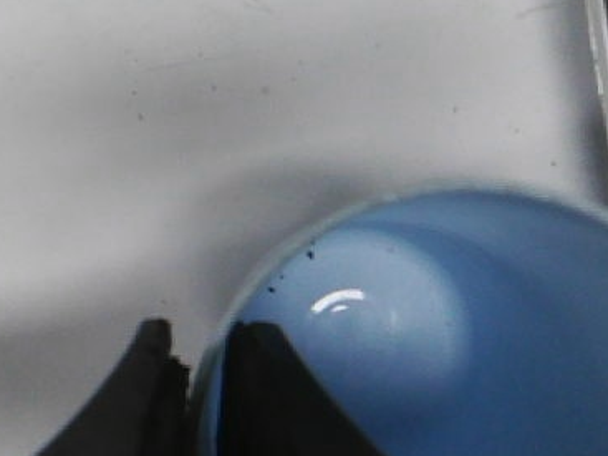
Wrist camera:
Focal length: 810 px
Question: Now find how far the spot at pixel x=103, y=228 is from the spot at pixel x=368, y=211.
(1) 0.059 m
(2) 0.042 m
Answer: (1)

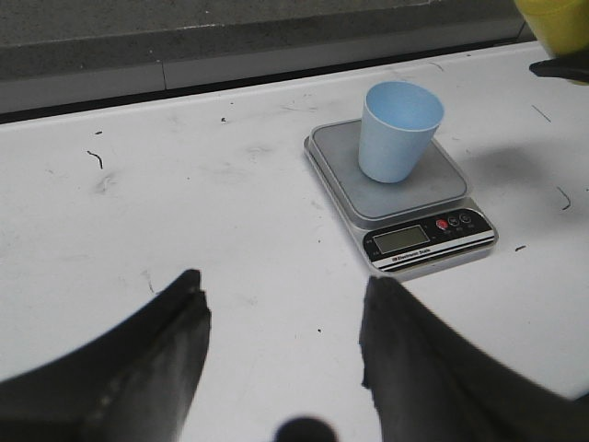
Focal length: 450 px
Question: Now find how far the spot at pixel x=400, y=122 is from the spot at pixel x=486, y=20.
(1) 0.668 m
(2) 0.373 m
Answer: (2)

